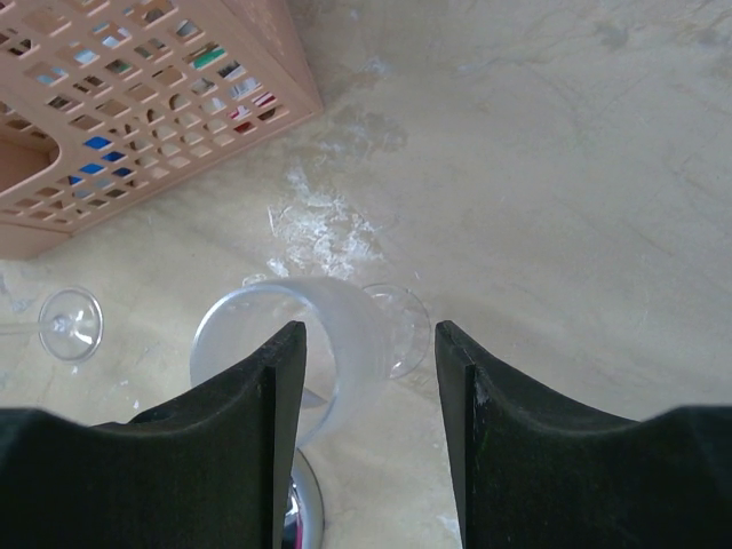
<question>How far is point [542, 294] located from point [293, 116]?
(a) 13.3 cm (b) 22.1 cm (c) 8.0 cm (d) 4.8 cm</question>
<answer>(b) 22.1 cm</answer>
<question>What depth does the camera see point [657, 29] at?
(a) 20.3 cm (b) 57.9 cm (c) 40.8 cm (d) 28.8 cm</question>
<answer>(d) 28.8 cm</answer>
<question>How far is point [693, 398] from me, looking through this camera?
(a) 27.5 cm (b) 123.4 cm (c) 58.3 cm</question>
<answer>(a) 27.5 cm</answer>
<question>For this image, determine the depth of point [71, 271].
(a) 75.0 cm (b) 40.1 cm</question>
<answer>(b) 40.1 cm</answer>
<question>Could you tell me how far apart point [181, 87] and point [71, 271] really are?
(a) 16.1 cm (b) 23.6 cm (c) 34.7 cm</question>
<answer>(b) 23.6 cm</answer>
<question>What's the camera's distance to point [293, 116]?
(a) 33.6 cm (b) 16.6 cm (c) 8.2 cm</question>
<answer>(a) 33.6 cm</answer>
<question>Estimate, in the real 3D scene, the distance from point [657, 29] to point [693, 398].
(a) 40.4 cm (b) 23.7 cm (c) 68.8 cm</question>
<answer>(b) 23.7 cm</answer>
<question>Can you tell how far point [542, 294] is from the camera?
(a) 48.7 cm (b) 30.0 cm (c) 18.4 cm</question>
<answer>(b) 30.0 cm</answer>
